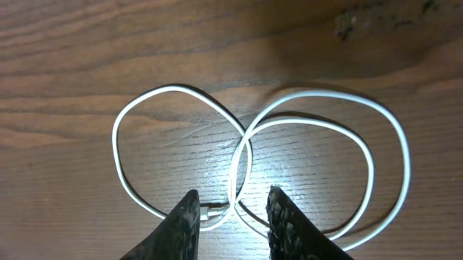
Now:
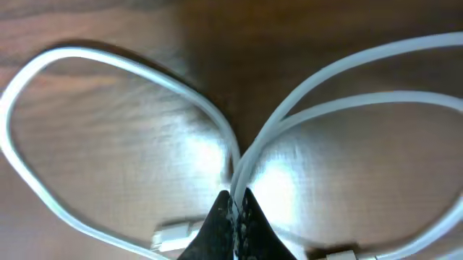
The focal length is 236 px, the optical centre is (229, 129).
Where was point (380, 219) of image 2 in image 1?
[339, 215]
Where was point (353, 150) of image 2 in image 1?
[313, 165]
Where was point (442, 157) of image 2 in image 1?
[363, 170]
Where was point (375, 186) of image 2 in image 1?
[331, 189]
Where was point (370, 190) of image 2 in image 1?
[328, 192]
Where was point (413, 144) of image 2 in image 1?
[346, 161]
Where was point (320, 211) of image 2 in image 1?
[301, 208]
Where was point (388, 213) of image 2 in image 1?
[343, 210]
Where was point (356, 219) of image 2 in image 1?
[324, 214]
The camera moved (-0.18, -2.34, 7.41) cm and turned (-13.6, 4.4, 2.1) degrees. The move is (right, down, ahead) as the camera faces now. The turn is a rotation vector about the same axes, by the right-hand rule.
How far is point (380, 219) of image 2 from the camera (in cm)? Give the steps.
In image 1: (339, 215)
Lens distortion: small
Without the rotation = (339, 215) rotated by (13.6, -4.4, -2.1) degrees = (314, 151)
Shift in y = 151 − 219 = -68 px
Pixels from centre = 151 − 129 = 22 px
Depth = (focal length × move down − pixels from centre × move ahead) / shift = (236 × (-2.34) − 22 × 7.41) / (-68) = (-552.24 − 163.02) / (-68) = -715.26 / (-68) = 10.5 cm
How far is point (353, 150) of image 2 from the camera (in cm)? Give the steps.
In image 1: (313, 165)
Lens distortion: small
Without the rotation = (313, 165) rotated by (13.6, -4.4, -2.1) degrees = (293, 106)
Shift in x = 293 − 353 = -60 px
Pixels from centre = 293 − 229 = 64 px
Depth = (focal length × move right − pixels from centre × move ahead) / shift = (236 × (-0.18) − 64 × 7.41) / (-60) = (-42.48 − 474.24) / (-60) = -516.72 / (-60) = 8.6 cm
